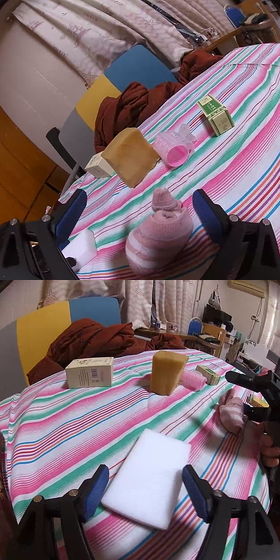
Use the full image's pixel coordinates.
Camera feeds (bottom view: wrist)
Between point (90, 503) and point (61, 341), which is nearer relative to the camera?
point (90, 503)

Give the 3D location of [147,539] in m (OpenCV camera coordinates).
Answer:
(0.006, 0.101, 0.079)

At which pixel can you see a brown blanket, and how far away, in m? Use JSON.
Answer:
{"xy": [96, 338], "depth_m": 0.296}

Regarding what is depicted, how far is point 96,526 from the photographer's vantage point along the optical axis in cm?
8.4

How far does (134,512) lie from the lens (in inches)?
3.22

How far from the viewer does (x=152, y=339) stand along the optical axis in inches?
21.38

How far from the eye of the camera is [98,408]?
0.677 ft

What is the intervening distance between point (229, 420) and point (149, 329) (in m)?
1.183

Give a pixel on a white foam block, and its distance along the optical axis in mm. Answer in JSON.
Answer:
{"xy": [150, 480], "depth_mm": 103}

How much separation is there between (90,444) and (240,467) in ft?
0.655

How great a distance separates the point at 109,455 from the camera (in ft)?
0.472

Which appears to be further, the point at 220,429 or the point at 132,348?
the point at 132,348

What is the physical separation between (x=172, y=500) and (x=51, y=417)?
0.679 ft

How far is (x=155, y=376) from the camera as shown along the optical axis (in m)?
0.229

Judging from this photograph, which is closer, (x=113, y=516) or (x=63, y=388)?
(x=113, y=516)

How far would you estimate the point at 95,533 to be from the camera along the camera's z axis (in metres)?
0.079

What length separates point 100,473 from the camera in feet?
0.313

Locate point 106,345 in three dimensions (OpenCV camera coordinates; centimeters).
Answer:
(-9.6, -21.2, 32.3)

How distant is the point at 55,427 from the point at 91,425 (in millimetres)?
59
